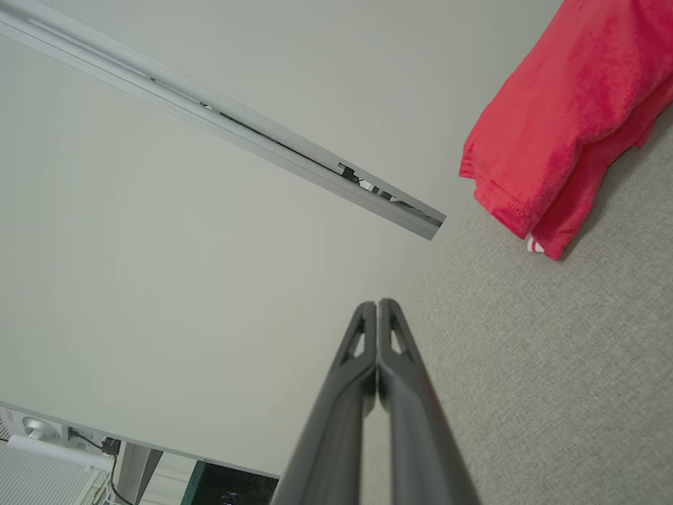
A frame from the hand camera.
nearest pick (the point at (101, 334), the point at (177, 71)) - The point at (177, 71)
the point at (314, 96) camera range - 64 cm
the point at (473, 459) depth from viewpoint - 21 cm
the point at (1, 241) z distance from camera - 76 cm
